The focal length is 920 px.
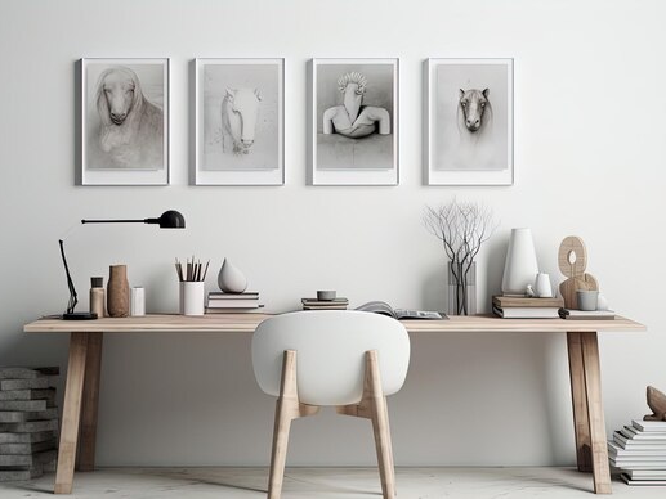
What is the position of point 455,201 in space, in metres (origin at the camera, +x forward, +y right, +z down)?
(4.05, 0.54, -0.21)

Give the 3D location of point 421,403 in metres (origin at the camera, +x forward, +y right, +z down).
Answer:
(4.07, 0.39, 0.68)

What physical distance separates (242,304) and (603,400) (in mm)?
1657

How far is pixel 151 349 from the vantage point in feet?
13.3

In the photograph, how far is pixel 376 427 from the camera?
318 cm

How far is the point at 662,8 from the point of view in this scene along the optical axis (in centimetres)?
406

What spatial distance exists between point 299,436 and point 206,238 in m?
0.96

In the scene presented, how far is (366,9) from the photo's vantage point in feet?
13.3

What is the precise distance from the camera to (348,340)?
3.12 metres

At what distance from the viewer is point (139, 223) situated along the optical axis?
4.07 m

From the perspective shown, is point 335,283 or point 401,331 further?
point 335,283

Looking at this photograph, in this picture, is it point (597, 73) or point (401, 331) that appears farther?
point (597, 73)

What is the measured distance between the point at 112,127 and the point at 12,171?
48cm

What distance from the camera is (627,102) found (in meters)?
4.07

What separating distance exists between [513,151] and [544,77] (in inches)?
14.0

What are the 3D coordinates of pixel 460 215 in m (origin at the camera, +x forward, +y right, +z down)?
(4.05, 0.56, -0.15)

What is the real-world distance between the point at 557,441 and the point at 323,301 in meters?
1.21

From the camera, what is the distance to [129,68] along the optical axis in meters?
4.02

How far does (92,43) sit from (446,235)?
1.77 metres

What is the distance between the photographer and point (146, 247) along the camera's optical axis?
13.3ft
